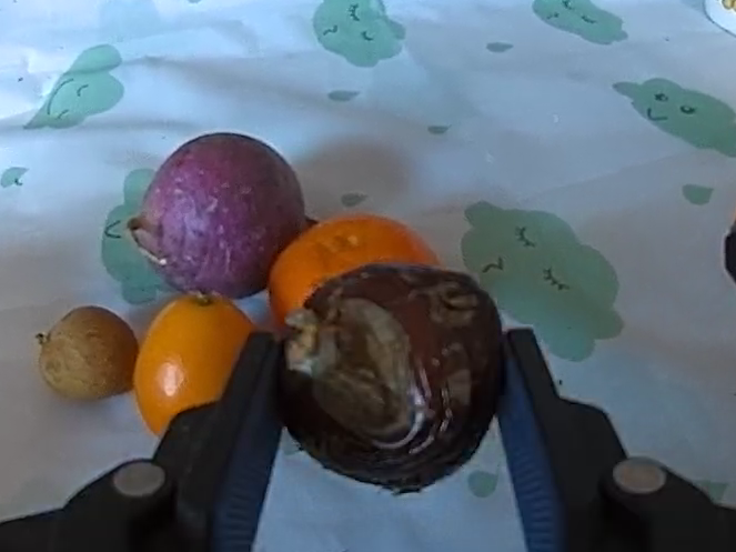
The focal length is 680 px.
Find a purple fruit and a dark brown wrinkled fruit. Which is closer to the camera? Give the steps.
Purple fruit: pixel (214, 222), depth ~ 17.5 cm
Dark brown wrinkled fruit: pixel (393, 352), depth ~ 10.3 cm
Comparison: 10.3 < 17.5
Closer to the camera: dark brown wrinkled fruit
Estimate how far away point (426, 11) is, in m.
0.359
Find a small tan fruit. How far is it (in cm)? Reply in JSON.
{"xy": [90, 348], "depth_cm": 16.3}
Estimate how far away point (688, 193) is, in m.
0.232
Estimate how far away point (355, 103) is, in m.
0.290
